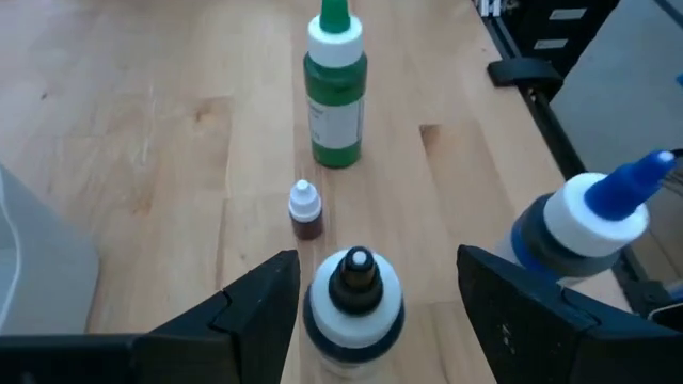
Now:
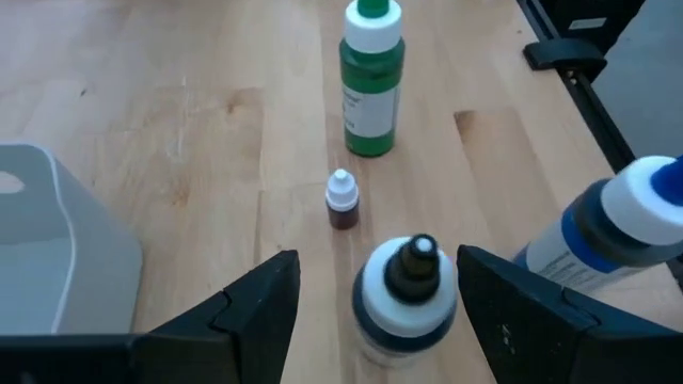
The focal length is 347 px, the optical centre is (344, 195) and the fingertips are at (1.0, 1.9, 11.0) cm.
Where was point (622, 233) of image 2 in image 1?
[562, 245]
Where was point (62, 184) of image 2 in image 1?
[7, 191]
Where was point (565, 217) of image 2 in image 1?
[513, 230]
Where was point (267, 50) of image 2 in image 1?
[237, 59]
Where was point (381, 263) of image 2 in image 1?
[326, 277]
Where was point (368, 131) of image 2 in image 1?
[333, 143]
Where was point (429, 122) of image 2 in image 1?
[395, 134]
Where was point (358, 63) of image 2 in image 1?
[321, 76]
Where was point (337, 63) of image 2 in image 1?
[302, 75]
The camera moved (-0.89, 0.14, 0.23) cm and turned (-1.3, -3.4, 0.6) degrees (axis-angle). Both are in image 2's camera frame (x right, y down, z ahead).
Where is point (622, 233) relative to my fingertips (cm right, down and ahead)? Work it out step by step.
Same point in image 1: (562, 245)
Lens distortion: small
Corrected for the turn = (562, 245) rotated by (1.3, 3.4, -0.6) degrees = (592, 236)
Parallax in x = 592 − 622 = -30 px
Pixels from centre = 592 − 344 = 248 px
Depth = (focal length × move right − pixels from centre × move ahead) / parallax = (347 × (-0.89) − 248 × 0.23) / (-30) = (-308.83 − 57.04) / (-30) = -365.87 / (-30) = 12.2 cm
Right of the camera = (x − centre x) × depth / focal length = (622 − 344) × 12.2 / 347 = 9.8 cm
Down from the camera = (y − centre y) × depth / focal length = (233 − 195) × 12.2 / 347 = 1.3 cm
From the fingertips = (right, down, depth) − fingertips = (9.8, 1.3, 12.2) − (1.0, 1.9, 11.0) = (8.8, -0.6, 1.2) cm
Would closing now pinch that exact spot? no
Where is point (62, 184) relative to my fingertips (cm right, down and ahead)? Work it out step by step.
Same point in image 1: (7, 191)
Lens distortion: small
Corrected for the turn = (7, 191) rotated by (1.3, 3.4, -0.6) degrees = (45, 187)
Parallax in x = 45 − 62 = -17 px
Pixels from centre = 45 − 344 = -299 px
Depth = (focal length × move right − pixels from centre × move ahead) / parallax = (347 × (-0.89) − (-299) × 0.23) / (-17) = (-308.83 − (-68.77)) / (-17) = -240.06 / (-17) = 14.1 cm
Right of the camera ≈ -11.6 cm
Down from the camera ≈ -0.5 cm
From the fingertips = (right, down, depth) − fingertips = (-11.6, -0.5, 14.1) − (1.0, 1.9, 11.0) = (-12.6, -2.4, 3.1) cm
Would closing now pinch that exact spot? no
